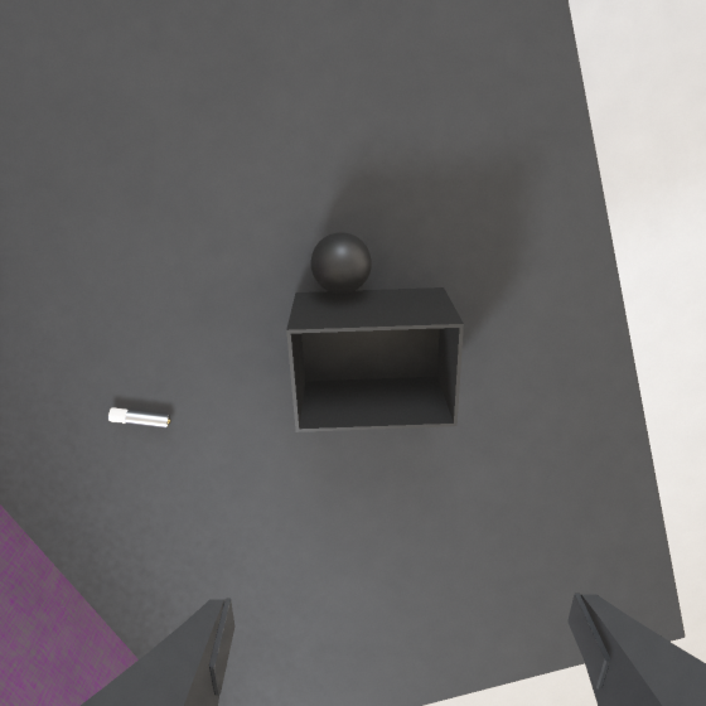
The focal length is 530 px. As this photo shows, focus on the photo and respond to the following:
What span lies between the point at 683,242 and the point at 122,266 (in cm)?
130.1

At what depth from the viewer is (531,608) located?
520 mm

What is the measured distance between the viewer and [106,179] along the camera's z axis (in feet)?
1.115

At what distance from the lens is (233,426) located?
16.64 inches

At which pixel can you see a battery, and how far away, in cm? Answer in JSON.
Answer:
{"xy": [139, 417], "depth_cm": 40.6}

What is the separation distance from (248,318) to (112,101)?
0.520ft

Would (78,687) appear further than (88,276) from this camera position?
Yes

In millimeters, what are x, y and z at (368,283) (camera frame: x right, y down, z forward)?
(11, -49, 373)

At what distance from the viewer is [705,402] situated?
1436 mm

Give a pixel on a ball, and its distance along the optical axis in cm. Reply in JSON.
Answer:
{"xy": [341, 262], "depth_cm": 32.7}

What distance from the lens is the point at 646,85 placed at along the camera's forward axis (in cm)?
109.8

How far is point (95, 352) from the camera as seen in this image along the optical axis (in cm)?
39.2

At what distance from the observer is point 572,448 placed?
438 mm

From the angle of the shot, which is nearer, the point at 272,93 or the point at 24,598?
the point at 272,93

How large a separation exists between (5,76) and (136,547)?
1.237 ft

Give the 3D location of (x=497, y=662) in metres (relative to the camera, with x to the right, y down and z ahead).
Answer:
(0.152, 0.325, 0.555)

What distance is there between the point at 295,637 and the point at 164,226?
1.370 feet

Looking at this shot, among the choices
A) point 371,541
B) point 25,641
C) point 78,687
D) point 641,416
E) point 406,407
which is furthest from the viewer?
point 78,687

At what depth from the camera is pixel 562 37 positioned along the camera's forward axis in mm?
311
